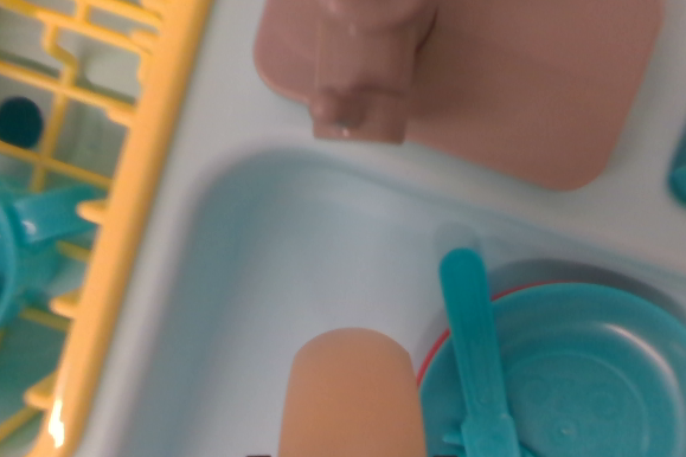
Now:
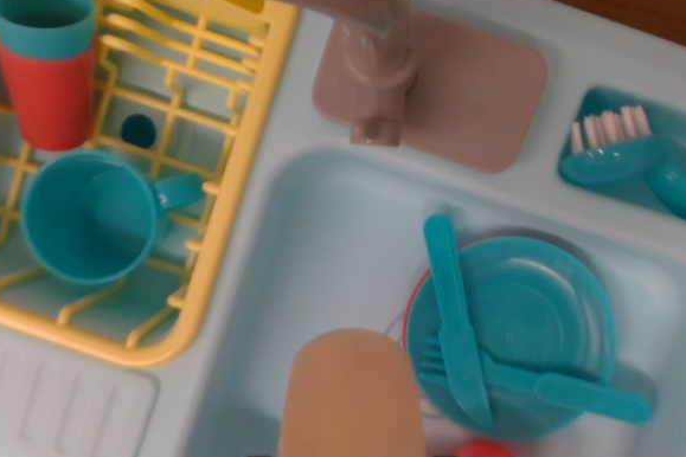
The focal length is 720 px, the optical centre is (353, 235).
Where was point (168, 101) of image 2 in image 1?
[57, 76]
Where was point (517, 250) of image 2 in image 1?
[580, 302]
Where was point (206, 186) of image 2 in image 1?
[85, 210]
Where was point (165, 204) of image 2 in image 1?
[34, 234]
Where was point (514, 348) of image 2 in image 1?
[576, 449]
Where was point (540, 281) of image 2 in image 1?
[616, 348]
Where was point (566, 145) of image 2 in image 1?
[684, 142]
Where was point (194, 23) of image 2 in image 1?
out of view
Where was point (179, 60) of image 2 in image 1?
[64, 11]
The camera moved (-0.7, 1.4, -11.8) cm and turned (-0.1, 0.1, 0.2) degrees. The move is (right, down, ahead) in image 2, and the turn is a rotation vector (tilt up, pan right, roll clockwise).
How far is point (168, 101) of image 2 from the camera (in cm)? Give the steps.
Match in image 1: (57, 76)
Lens distortion: small
Without the rotation = (57, 76) rotated by (0.1, -0.1, -0.2) degrees = (55, 76)
Parallax in x = 55 - 168 = -113 px
Pixels from centre = 55 - 353 = -298 px
Depth = (focal length * move right - pixels from centre * move ahead) / parallax = (720 * (-0.7) - (-298) * (-11.8)) / (-113) = (-504 - 3516.4) / (-113) = -4020.4 / (-113) = 35.6 cm
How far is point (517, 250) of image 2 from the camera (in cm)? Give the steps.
Match in image 1: (580, 302)
Lens distortion: small
Without the rotation = (580, 302) rotated by (0.1, -0.1, -0.2) degrees = (579, 300)
Parallax in x = 579 - 517 = 62 px
Pixels from centre = 579 - 353 = 226 px
Depth = (focal length * move right - pixels from centre * move ahead) / parallax = (720 * (-0.7) - 226 * (-11.8)) / 62 = (-504 - (-2666.8)) / 62 = 2162.8 / 62 = 34.9 cm
